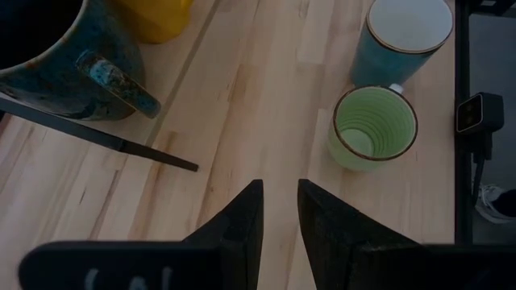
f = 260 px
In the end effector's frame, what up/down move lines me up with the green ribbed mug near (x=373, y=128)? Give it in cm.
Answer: Down: 3.8 centimetres.
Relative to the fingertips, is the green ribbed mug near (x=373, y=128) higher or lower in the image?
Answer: Higher.
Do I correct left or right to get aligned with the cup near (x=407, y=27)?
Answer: Right.
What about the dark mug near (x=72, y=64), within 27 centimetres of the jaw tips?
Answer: Yes.
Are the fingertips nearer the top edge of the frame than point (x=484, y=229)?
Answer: Yes.
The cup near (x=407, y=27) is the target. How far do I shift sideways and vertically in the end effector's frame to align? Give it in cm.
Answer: Right: 15.8 centimetres, up: 8.3 centimetres.
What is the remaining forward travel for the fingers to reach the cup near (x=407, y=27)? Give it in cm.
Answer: Around 23.0 centimetres.
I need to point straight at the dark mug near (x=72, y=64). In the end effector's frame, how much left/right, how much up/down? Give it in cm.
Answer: Left: 12.4 centimetres, up: 5.0 centimetres.
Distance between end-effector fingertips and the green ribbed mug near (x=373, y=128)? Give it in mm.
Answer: Around 275 millimetres.
